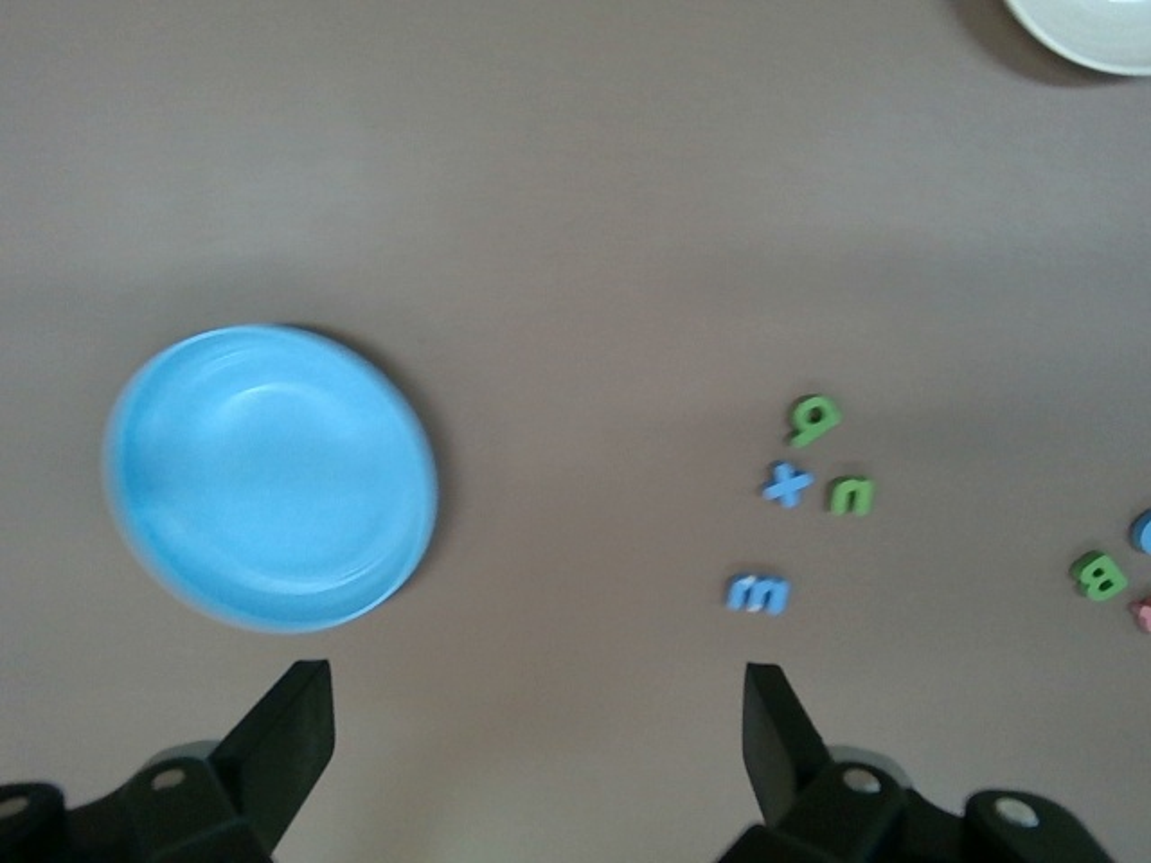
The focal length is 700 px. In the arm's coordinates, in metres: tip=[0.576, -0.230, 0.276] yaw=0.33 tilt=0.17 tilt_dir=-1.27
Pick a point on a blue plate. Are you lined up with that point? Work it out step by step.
Blue plate: pixel (272, 475)
Spot straight below the gripper: (565, 423)
Offset right in the image ~ -0.190 m
Offset up in the image ~ -0.029 m
Image right, in the arm's axes = (cos(yaw), sin(yaw)) = (cos(0.33), sin(0.33)) = (0.946, 0.324)
Image up, in the arm's axes = (-sin(yaw), cos(yaw)) = (-0.324, 0.946)
Move = offset right * image right + offset up * image up = -0.190 * (0.946, 0.324) + (-0.029) * (-0.324, 0.946) = (-0.170, -0.089) m
Goal = tip + move = (0.576, -0.230) + (-0.170, -0.089) = (0.406, -0.319) m
Length of the move = sqrt((-0.170)**2 + (-0.089)**2) = 0.192 m
Lined up (within 0.02 m)? 0.192 >= 0.02, so no
